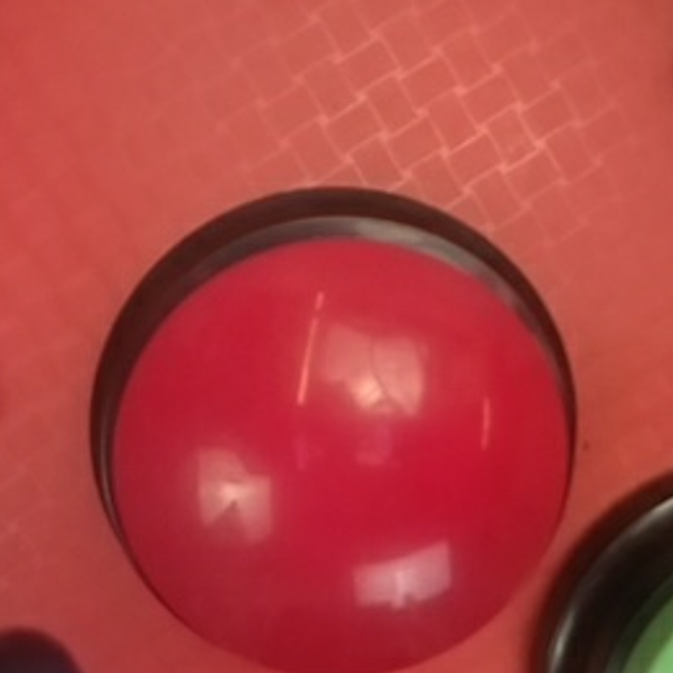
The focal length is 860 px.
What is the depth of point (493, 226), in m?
0.16
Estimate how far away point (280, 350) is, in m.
0.12
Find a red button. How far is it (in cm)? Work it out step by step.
Location: (337, 459)
Edge pixels: (204, 637), (472, 275)
Size in the image = √((472 - 204)² + (637 - 275)²) = 450 px
Real size ≈ 7.0 cm
Depth = focal length × real size / size in the image = 860 × 7.0 / 450 = 13.4 cm
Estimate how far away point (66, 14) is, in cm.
14.5
